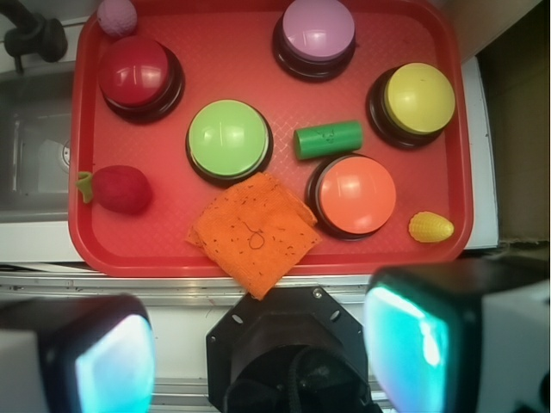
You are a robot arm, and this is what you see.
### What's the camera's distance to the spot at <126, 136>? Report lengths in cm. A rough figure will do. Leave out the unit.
29

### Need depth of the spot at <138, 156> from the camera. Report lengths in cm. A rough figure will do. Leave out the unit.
29

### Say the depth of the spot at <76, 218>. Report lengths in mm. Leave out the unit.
275

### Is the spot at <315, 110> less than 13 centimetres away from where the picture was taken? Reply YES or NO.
NO

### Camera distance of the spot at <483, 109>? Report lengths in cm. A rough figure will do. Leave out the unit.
30

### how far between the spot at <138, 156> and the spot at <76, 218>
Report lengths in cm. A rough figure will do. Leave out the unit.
9

